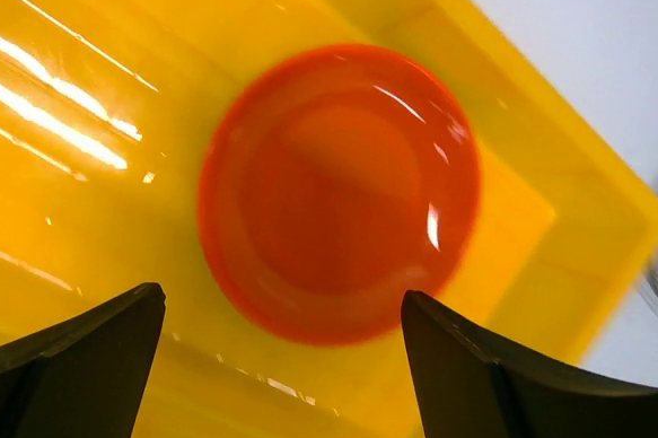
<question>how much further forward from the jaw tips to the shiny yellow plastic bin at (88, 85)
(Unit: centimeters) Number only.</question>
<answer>9.4</answer>
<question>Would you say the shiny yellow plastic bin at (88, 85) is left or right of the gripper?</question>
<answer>left</answer>
